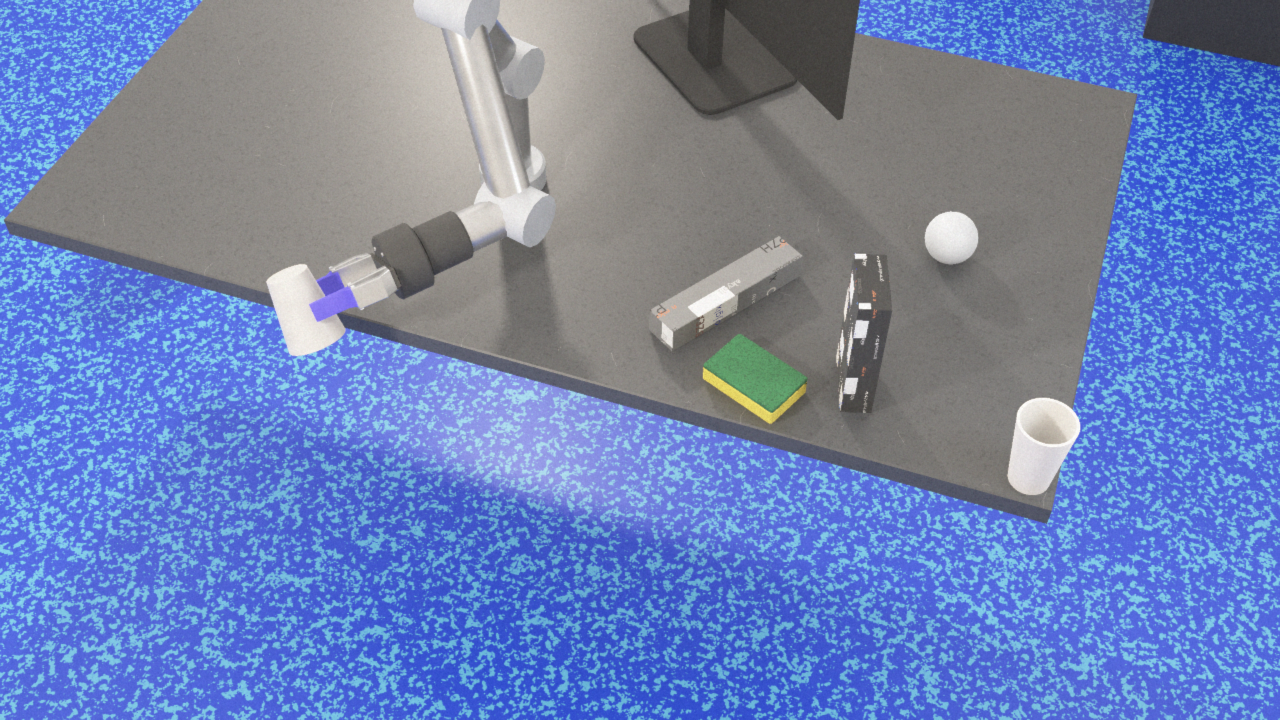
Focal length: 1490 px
How far away does the box at (863, 332) sit from the point where this was shot (feet)?
approx. 5.4 feet
How much distance lies between the monitor at (742, 63) and the ball at (951, 238), point to point (feet)?
approx. 1.6 feet
how far past the cup at (1035, 456) is the ball at (951, 238), depth-wise
Measure in feet.
approx. 0.8 feet
Assess if the spot at (749, 364) is at a larger distance from the camera than the monitor at (742, 63). (Y/N)
N
Please determine how far apart the spot at (892, 674) and the cup at (1035, 456) are. Measure in feet.
approx. 2.8 feet
The spot at (892, 674) or the spot at (877, 240): which one is nearer the camera?
the spot at (877, 240)
Which is nearer to us in this shot, the spot at (426, 383) or the spot at (1065, 110)?
the spot at (1065, 110)
